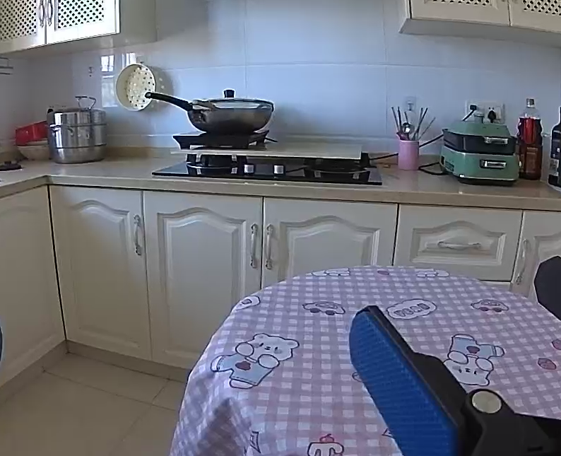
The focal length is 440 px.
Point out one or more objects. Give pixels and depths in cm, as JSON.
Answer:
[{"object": "table", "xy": [444, 329], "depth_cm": 64.3}]

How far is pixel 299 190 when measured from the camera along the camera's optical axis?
1295 mm

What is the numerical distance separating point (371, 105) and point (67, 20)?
1.34m

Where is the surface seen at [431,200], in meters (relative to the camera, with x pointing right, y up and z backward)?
(0.447, 0.071, -1.232)

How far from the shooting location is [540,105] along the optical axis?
1.59m

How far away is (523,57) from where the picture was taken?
1558 millimetres

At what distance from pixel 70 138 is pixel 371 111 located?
4.261ft

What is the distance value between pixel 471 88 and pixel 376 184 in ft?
2.41

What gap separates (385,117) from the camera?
1736 mm

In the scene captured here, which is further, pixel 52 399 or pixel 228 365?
pixel 52 399

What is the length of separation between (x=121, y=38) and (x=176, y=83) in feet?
1.07

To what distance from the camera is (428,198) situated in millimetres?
1231

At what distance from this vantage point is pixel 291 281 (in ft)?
2.69

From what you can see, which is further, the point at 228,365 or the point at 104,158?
the point at 104,158

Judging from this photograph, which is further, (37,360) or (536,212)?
(37,360)

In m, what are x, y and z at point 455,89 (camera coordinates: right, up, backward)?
(0.751, 0.539, -1.654)

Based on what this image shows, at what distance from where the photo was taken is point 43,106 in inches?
77.94

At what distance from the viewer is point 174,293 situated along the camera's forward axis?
1475mm
